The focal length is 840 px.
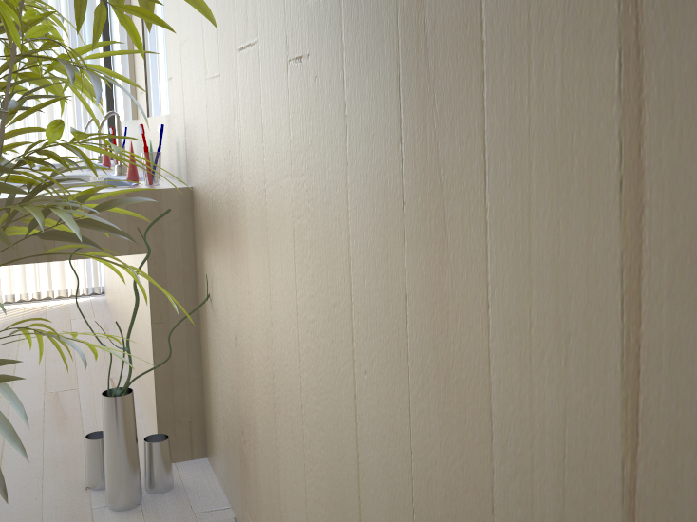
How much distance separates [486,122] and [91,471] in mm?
1813

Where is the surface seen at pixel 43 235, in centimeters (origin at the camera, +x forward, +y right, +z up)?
(112, -41, 3)

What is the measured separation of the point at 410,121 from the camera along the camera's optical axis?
2.90 feet

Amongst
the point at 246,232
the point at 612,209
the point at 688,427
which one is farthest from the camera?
the point at 246,232

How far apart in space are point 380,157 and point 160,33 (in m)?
1.93

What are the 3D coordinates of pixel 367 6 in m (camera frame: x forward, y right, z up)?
(0.97, 0.02, 0.30)

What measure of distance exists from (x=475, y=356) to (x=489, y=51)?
0.92ft

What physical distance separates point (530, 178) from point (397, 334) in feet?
1.13

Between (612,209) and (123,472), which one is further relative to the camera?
(123,472)

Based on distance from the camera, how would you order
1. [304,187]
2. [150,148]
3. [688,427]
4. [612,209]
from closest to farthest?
[688,427], [612,209], [304,187], [150,148]

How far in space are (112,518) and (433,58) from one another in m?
1.63

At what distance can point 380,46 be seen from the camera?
0.94 metres

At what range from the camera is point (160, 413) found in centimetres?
236

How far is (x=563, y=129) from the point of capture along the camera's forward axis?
628 mm

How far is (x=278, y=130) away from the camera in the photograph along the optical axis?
1387 millimetres

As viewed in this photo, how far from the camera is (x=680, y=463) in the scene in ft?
1.80

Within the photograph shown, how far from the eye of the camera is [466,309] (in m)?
0.81

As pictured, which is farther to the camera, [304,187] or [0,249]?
[0,249]

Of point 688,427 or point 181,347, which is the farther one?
point 181,347

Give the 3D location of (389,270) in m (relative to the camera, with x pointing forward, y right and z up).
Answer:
(0.98, 0.05, -0.01)

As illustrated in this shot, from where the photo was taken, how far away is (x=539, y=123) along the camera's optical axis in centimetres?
66

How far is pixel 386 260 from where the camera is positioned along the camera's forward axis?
98cm

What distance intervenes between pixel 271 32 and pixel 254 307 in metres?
0.56
